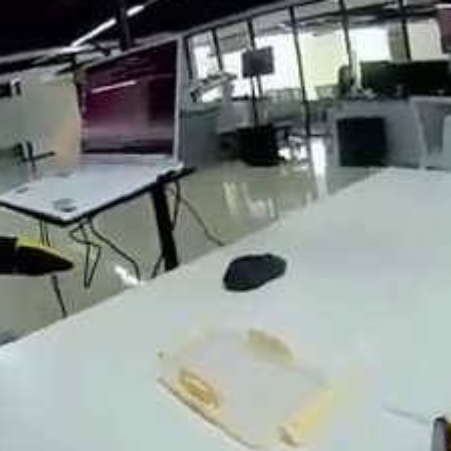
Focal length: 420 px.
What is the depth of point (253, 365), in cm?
42.8
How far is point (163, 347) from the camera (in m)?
0.488
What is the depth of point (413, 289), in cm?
50.8
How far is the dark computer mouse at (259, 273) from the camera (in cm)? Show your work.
Physical size ~ 8.9 cm
Edge pixels: (225, 273), (283, 273)
Size in the image = 283 - 225 = 58 px
Depth = focal length * physical size / size in the image = 420 * 8.9 / 58 = 64.4 cm
